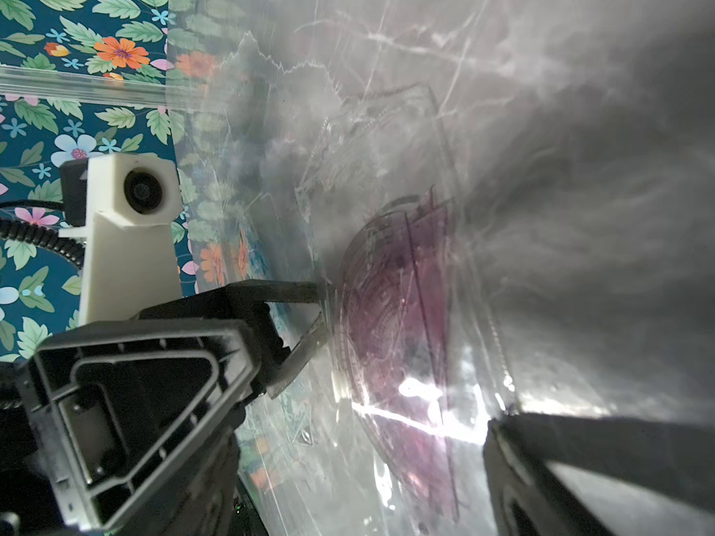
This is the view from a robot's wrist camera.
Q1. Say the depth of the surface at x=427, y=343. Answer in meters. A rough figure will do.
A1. 0.12 meters.

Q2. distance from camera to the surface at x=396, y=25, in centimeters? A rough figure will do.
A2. 11 centimeters.

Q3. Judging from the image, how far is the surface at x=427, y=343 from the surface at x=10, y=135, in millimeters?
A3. 908 millimeters.

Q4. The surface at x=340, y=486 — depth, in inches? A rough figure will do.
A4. 8 inches.

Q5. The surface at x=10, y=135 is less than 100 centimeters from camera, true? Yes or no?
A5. Yes.

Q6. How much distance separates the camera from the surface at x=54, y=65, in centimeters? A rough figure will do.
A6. 61 centimeters.

